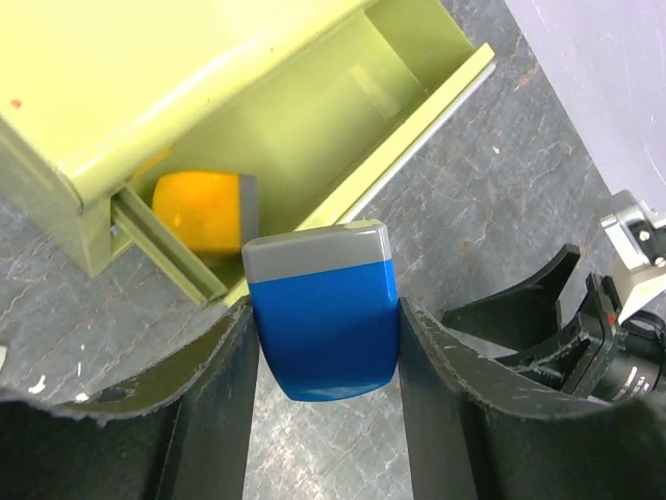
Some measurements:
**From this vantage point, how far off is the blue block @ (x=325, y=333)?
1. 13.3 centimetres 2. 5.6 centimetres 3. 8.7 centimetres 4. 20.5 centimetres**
1

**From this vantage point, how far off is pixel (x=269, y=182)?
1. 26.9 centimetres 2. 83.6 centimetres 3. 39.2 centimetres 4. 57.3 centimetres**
1

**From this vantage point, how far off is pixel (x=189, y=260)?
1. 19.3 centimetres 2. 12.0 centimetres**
1

